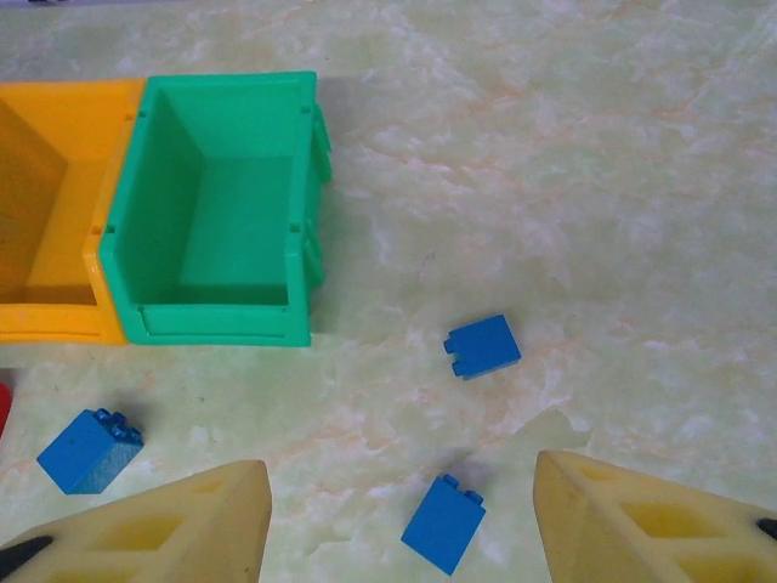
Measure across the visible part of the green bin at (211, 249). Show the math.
True size ≈ 18.3 cm
Opposite edges: (214, 343), (216, 76)
Apparent size = √((216 - 214)² + (343 - 76)²) = 267 px
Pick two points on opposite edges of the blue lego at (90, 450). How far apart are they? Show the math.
True size ≈ 4.3 cm
Opposite edges: (66, 427), (116, 475)
Apparent size = √((116 - 66)² + (475 - 427)²) = 69 px
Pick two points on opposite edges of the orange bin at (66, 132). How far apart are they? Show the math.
True size ≈ 18.2 cm
Opposite edges: (72, 83), (72, 340)
Apparent size = 340 - 83 = 257 px
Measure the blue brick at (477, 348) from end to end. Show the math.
True size ≈ 4.0 cm
Opposite edges: (455, 356), (512, 336)
Apparent size = √((512 - 455)² + (356 - 336)²) = 60 px
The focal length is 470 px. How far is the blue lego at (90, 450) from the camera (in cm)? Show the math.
Distance = focal length · true size / apparent size = 470 · 4.3 / 69 = 29.3 cm
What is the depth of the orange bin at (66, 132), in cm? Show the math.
Distance = focal length · true size / apparent size = 470 · 18.2 / 257 = 33.3 cm
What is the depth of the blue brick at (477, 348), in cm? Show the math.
Distance = focal length · true size / apparent size = 470 · 4.0 / 60 = 31.3 cm
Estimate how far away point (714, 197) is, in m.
0.355
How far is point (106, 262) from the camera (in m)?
0.278
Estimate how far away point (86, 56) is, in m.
0.453
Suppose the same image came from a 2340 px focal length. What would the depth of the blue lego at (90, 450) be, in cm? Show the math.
Distance = focal length · true size / apparent size = 2340 · 4.3 / 69 = 145.8 cm
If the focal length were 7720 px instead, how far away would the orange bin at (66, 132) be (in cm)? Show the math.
Distance = focal length · true size / apparent size = 7720 · 18.2 / 257 = 546.7 cm
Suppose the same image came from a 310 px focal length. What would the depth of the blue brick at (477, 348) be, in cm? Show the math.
Distance = focal length · true size / apparent size = 310 · 4.0 / 60 = 20.7 cm
